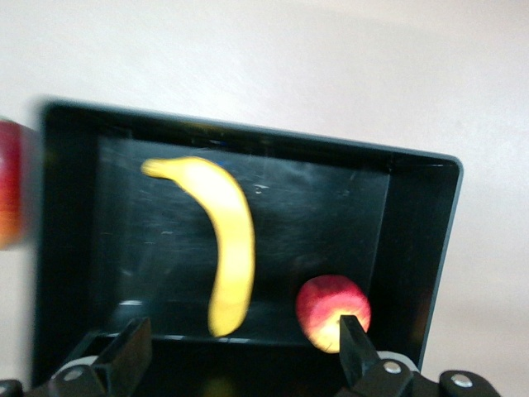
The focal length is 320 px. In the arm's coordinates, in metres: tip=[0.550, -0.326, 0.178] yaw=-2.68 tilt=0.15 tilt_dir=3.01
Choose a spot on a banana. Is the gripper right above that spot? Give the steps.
Banana: pixel (227, 240)
Going straight down, the gripper lands at: (237, 242)
Offset right in the image: about -0.009 m
Offset up in the image: about 0.002 m
Image right, in the arm's axes = (cos(yaw), sin(yaw)) = (cos(-2.68), sin(-2.68)) = (-0.895, -0.445)
Image up, in the arm's axes = (-sin(yaw), cos(yaw)) = (0.445, -0.895)
Move = offset right * image right + offset up * image up = -0.009 * (-0.895, -0.445) + 0.002 * (0.445, -0.895) = (0.009, 0.002) m
Target = tip + move = (0.550, -0.326) + (0.009, 0.002) = (0.559, -0.324) m
Distance to move = sqrt(0.009^2 + 0.002^2) = 0.009 m
Lined up (within 0.02 m)? 0.009 < 0.02, so yes
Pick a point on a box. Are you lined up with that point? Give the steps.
Box: pixel (247, 133)
Going straight down, the gripper lands at: (237, 242)
Offset right in the image: about 0.010 m
Offset up in the image: about 0.099 m
Image right, in the arm's axes = (cos(yaw), sin(yaw)) = (cos(-2.68), sin(-2.68)) = (-0.895, -0.445)
Image up, in the arm's axes = (-sin(yaw), cos(yaw)) = (0.445, -0.895)
Move = offset right * image right + offset up * image up = 0.010 * (-0.895, -0.445) + 0.099 * (0.445, -0.895) = (0.035, -0.093) m
Target = tip + move = (0.550, -0.326) + (0.035, -0.093) = (0.585, -0.419) m
Distance to move = sqrt(0.035^2 + (-0.093)^2) = 0.099 m
Lined up (within 0.02 m)? 0.099 >= 0.02, so no
